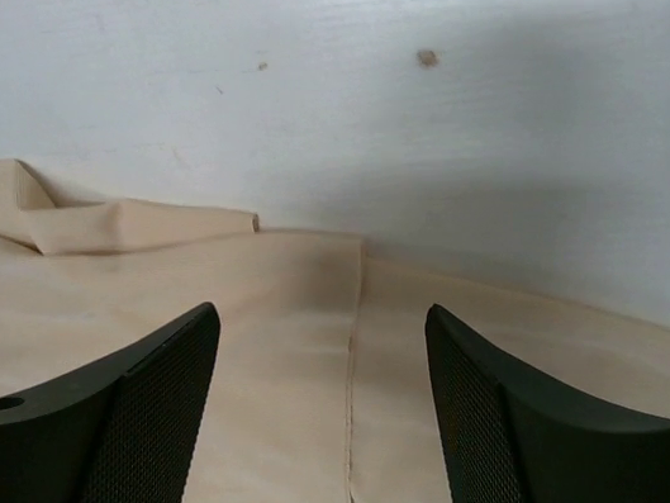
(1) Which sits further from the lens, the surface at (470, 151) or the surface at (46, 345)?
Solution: The surface at (46, 345) sits farther back.
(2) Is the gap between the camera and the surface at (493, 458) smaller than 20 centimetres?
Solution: Yes.
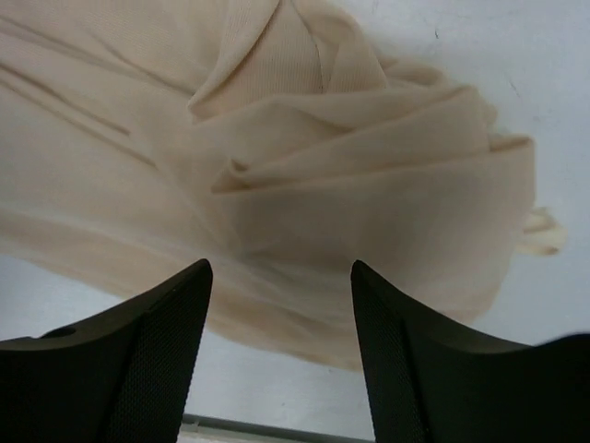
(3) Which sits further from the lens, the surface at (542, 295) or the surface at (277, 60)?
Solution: The surface at (542, 295) sits farther back.
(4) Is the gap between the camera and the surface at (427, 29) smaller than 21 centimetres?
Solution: Yes.
